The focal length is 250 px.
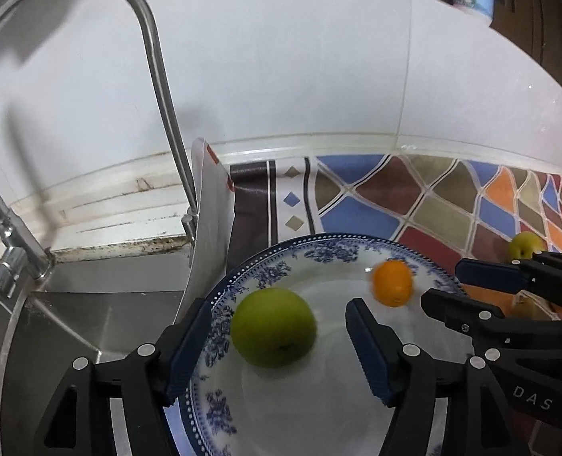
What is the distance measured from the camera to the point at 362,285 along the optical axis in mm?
178

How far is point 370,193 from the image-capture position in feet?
0.871

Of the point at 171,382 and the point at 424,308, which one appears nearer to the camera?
the point at 171,382

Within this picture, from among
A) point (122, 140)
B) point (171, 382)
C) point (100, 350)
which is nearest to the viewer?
point (171, 382)

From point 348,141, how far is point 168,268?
9.41 inches

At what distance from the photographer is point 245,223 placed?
0.237m

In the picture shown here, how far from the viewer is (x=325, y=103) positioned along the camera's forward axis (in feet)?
0.760

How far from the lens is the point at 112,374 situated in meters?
0.060

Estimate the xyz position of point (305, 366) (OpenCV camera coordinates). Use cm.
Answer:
(1.6, 8.8, 13.9)

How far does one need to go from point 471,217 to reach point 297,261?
233 mm

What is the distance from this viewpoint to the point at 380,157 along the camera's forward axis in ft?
0.819

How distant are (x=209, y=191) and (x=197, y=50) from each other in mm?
141

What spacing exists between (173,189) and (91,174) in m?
0.125

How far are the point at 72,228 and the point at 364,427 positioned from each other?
402 mm

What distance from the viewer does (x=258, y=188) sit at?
26.0 cm

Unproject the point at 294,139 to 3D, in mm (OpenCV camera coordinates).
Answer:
(15, -96, 257)

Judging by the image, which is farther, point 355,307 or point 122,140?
point 122,140

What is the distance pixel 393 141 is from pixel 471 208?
13.9 cm

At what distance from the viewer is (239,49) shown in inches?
7.25

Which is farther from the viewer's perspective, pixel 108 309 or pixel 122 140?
pixel 122 140

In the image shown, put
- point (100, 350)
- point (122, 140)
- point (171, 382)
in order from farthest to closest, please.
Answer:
point (122, 140) → point (100, 350) → point (171, 382)

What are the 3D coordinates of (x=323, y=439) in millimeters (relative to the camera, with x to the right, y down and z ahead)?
(25, 123, 102)

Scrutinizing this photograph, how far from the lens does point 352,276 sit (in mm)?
184
